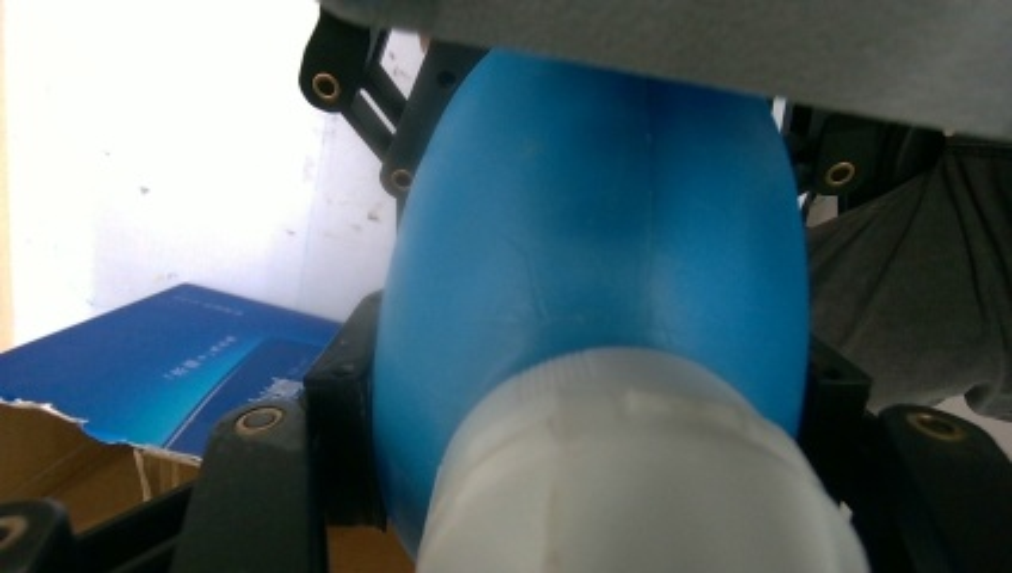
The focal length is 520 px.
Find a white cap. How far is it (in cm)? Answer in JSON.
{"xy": [616, 471], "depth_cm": 5.4}
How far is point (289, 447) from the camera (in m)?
0.074
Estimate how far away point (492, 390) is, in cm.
7.2
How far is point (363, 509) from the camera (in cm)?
8.9
